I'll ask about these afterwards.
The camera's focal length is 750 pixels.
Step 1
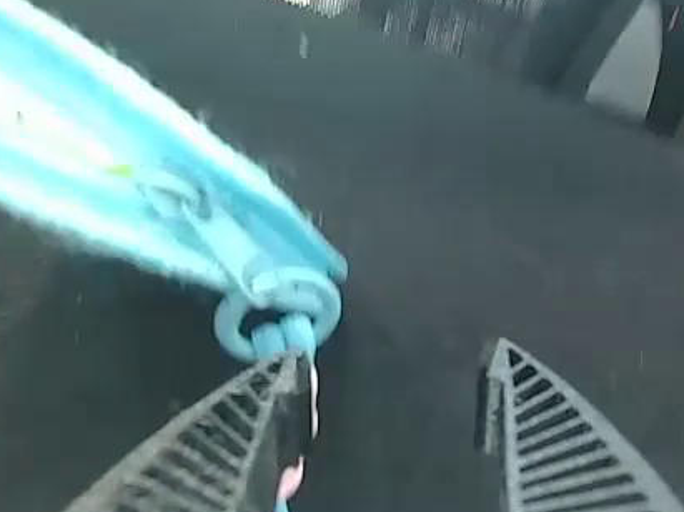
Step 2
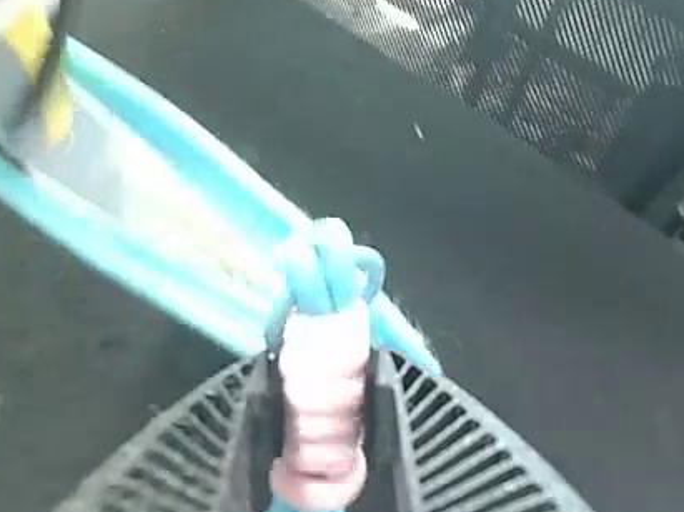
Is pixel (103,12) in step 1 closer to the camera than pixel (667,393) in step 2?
No
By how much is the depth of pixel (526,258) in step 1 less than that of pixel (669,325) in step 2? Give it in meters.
0.07 m
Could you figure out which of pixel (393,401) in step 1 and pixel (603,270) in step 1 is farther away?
Pixel (603,270) in step 1
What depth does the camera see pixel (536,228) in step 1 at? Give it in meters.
0.35 m
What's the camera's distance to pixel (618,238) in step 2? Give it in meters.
0.44 m
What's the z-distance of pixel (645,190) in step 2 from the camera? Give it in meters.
0.51 m
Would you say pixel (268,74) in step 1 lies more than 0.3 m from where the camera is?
Yes
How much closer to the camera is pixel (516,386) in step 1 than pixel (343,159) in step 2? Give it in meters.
0.31 m
